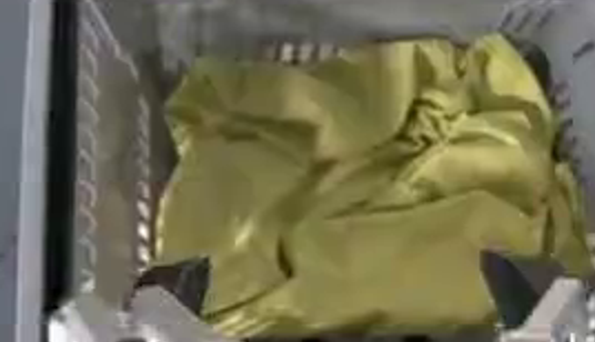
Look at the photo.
(1) Find the depth of the point at column 414, row 269. Roughly is fine.
Solution: 52 cm
(2) What is the distance between the camera and the point at column 114, row 34? Roughly is fine.
Solution: 49 cm
(3) What distance is the point at column 469, row 229 from the camera at? Roughly is fine.
Solution: 54 cm
(4) Where along the depth axis is the point at column 418, row 174, counting from the camera? Roughly is fine.
Solution: 56 cm
